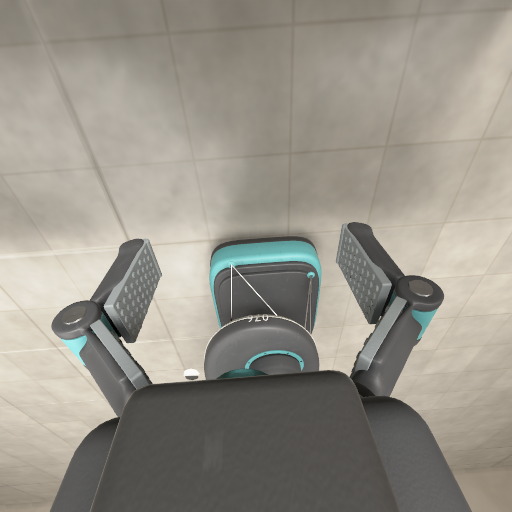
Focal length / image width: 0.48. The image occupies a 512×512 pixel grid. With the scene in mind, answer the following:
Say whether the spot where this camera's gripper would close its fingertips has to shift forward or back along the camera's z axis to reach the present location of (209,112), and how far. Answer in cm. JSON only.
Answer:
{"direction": "forward", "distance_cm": 58.8}

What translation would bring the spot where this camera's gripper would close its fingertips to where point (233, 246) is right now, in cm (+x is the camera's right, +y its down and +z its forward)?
(-7.7, -3.1, 79.5)

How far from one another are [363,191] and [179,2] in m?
0.719

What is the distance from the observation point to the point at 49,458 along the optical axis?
92.69 inches

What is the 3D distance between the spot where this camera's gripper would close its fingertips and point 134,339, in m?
0.066

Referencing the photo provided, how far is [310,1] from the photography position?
59.6 cm

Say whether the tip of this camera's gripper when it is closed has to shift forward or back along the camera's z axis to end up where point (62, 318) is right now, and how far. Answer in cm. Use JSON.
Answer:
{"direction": "back", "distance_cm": 4.8}

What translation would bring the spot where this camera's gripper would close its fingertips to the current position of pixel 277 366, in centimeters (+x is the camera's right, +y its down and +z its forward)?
(6.2, 30.0, 55.6)

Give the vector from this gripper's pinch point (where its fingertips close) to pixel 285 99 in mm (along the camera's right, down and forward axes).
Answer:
(86, -429, 577)

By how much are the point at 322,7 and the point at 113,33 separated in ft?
1.630

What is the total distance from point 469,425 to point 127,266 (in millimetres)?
3390

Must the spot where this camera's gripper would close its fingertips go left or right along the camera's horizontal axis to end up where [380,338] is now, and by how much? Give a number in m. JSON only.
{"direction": "right", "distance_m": 0.042}

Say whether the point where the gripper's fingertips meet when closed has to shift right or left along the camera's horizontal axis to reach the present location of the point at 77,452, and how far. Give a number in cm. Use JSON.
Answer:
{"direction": "left", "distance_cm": 2.9}

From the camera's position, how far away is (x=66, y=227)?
92.3cm

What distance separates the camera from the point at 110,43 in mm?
624

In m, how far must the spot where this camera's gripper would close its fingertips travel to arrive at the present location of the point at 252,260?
0.743

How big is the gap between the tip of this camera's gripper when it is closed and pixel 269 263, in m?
0.740

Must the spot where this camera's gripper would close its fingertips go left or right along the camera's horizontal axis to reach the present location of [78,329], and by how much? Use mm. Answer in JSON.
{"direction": "left", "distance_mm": 54}

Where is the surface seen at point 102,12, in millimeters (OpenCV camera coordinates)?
(-351, -557, 591)

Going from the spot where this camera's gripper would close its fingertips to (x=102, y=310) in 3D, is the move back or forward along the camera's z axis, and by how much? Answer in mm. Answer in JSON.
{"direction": "back", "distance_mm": 37}
